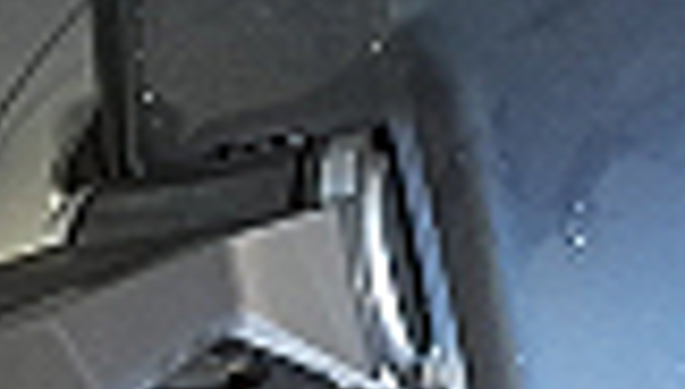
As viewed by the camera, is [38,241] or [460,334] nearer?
[460,334]

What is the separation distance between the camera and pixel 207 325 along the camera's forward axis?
22.4 centimetres

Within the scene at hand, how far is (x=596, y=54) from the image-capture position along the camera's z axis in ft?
1.241

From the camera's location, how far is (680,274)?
36.8 cm

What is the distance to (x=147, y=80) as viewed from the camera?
48.6 centimetres

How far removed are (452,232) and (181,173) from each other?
145 mm

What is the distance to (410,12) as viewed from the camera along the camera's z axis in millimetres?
406

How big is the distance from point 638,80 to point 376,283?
169mm

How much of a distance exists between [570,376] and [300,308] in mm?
171

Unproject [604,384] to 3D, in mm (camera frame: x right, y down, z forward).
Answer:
(126, 91, 377)

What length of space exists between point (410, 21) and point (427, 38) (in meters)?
0.014

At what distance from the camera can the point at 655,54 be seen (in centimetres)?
37.0

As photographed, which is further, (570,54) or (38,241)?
(38,241)

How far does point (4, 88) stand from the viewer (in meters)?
0.487

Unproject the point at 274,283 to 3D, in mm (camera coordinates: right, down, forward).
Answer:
(-24, 31, 264)

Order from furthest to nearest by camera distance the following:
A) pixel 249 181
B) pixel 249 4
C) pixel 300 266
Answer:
pixel 249 4, pixel 249 181, pixel 300 266

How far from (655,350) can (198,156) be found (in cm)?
27.9

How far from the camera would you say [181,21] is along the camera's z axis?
1.580 feet

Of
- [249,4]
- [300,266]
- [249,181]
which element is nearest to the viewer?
[300,266]

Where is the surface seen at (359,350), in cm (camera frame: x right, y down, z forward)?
(0.7, 6.6, 32.3)

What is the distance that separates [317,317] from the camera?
11.47 inches

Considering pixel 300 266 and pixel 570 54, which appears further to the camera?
pixel 570 54

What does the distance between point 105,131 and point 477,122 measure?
0.235 metres
